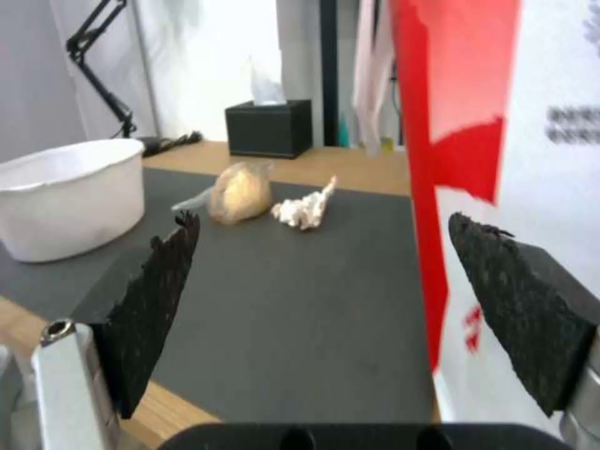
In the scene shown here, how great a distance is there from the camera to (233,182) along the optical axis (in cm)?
49.3

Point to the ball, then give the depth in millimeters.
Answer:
(240, 192), 481 millimeters

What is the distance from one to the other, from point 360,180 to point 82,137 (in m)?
1.249

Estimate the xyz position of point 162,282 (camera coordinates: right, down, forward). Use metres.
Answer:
(-0.043, 0.013, 0.094)

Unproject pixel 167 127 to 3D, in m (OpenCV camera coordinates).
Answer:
(-0.496, -0.274, 1.125)

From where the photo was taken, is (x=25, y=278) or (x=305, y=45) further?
(x=305, y=45)

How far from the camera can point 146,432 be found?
0.242 m

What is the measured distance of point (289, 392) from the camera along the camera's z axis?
0.248 meters

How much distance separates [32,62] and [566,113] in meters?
1.461

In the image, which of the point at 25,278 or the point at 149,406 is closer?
the point at 149,406

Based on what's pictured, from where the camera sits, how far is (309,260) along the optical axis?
0.395 m

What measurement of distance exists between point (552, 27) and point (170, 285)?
0.555 feet

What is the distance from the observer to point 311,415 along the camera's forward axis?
23.2 centimetres

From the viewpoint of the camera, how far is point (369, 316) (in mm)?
309

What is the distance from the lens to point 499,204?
5.91 inches

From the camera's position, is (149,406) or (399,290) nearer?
(149,406)

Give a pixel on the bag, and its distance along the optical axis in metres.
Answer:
(500, 157), 0.146 metres

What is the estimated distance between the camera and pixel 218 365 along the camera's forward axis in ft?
0.901

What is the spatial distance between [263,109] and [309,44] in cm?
31.9
